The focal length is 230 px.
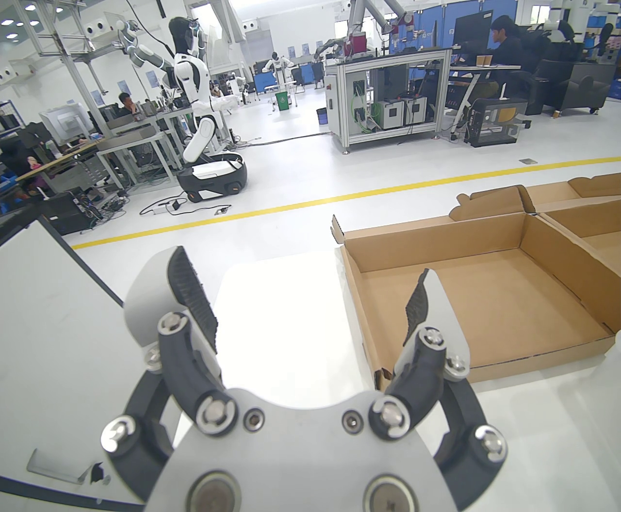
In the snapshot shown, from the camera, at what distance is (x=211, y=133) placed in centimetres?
223.4

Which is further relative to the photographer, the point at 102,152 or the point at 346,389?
the point at 102,152

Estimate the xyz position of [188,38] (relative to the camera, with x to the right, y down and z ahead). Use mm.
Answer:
(-952, -1853, 1806)

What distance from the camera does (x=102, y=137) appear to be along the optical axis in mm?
3141

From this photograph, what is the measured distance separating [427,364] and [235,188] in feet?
8.67

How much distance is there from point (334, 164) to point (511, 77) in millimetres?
2144

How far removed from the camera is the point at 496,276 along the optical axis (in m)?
0.35

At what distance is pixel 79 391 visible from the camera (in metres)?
0.40

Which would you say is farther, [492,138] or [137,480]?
[492,138]

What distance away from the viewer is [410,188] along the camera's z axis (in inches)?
77.93

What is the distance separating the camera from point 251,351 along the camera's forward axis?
0.33 meters

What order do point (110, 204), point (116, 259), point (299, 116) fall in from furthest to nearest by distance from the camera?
point (299, 116) > point (110, 204) > point (116, 259)

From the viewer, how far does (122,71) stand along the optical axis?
393.8cm

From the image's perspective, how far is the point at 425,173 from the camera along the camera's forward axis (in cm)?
214.1

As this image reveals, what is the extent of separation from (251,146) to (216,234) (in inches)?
93.59

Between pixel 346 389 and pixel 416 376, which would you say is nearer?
pixel 416 376

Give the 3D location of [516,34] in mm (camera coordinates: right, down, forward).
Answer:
(2397, -2526, 2222)

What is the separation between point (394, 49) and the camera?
270.4cm

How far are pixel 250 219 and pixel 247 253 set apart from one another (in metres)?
0.47

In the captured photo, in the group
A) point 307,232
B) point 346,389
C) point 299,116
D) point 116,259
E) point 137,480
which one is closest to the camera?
point 137,480

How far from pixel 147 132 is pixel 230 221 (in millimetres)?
2128

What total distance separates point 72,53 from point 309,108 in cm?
390.2

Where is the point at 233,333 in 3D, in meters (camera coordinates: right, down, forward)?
(-0.108, 0.116, 0.361)
